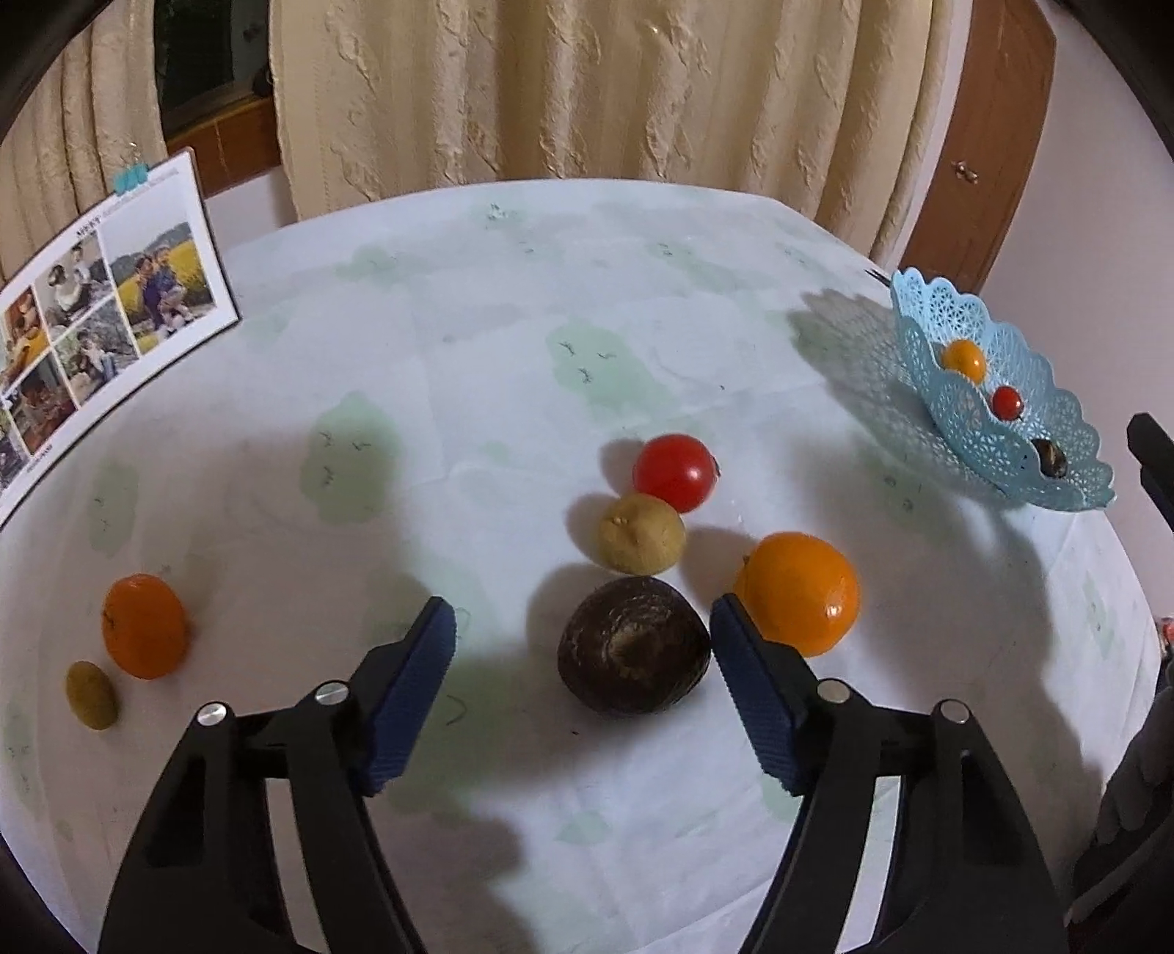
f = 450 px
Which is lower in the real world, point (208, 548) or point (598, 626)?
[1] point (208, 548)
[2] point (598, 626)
[1] point (208, 548)
